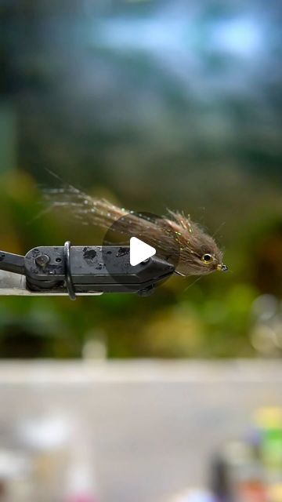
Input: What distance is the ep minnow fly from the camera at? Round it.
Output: 33 centimeters
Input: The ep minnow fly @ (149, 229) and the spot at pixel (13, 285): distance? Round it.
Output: 5 centimeters
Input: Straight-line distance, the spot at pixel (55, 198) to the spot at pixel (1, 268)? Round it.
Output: 9 centimeters
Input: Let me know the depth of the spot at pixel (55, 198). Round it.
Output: 40 centimeters
